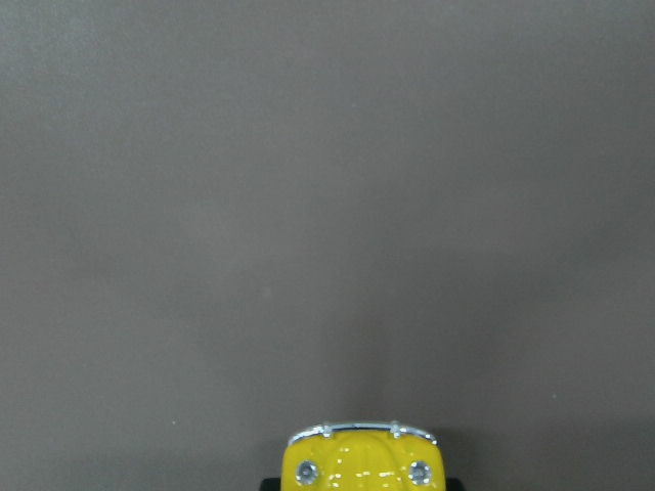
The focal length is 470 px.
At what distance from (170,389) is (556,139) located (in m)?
0.178

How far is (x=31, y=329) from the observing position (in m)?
0.184

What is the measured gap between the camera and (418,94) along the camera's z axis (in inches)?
7.09

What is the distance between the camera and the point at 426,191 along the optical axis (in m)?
0.183

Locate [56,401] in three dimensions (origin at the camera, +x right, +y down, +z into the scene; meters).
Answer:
(-0.106, 0.061, 0.186)

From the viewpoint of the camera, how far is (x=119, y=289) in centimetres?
18.3

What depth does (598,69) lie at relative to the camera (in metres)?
0.180

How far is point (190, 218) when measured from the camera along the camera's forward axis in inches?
7.17

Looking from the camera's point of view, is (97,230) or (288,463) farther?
(97,230)

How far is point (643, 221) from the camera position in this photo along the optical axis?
0.185 m

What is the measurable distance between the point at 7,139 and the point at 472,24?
0.594 feet

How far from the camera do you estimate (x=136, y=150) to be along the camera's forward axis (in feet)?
0.591

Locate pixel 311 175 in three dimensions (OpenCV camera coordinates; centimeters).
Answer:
(-0.6, -2.8, 18.2)

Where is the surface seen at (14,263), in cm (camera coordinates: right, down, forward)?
(-12.0, 0.6, 18.2)

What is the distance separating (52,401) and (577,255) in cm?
21.4

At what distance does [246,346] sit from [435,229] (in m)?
0.087

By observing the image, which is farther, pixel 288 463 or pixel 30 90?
pixel 30 90

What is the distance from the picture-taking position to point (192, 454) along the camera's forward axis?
0.189 meters

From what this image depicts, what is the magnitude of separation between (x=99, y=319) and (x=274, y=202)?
82 mm

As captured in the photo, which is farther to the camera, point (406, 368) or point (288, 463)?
point (406, 368)

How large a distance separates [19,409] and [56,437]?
1.8 centimetres
